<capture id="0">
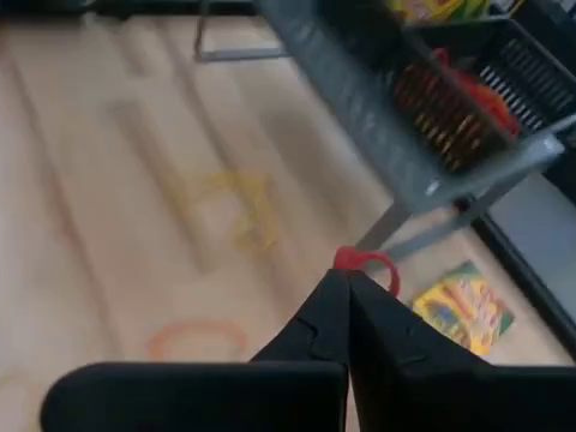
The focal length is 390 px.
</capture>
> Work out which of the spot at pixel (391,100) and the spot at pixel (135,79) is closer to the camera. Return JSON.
{"result": "spot at pixel (391,100)"}
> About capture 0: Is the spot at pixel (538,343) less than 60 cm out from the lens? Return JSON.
{"result": true}
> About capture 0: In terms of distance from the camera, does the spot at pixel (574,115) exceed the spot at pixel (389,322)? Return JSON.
{"result": true}
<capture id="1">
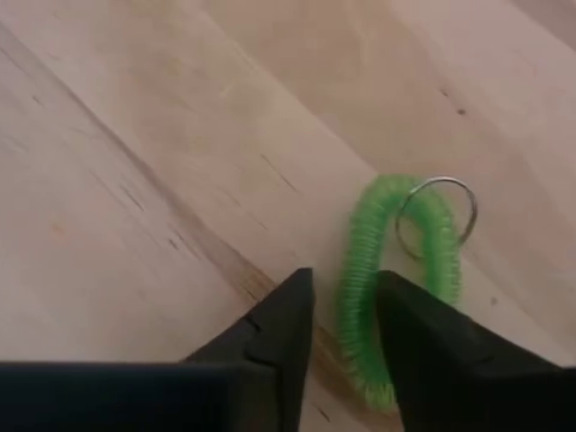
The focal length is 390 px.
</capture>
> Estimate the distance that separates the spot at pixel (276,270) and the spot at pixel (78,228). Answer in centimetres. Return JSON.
{"result_cm": 5.7}
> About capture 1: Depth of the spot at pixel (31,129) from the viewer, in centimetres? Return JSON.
{"result_cm": 11.7}
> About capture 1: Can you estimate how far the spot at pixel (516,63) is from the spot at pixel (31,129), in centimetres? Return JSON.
{"result_cm": 14.9}
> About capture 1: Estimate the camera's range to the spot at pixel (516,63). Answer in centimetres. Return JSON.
{"result_cm": 11.9}
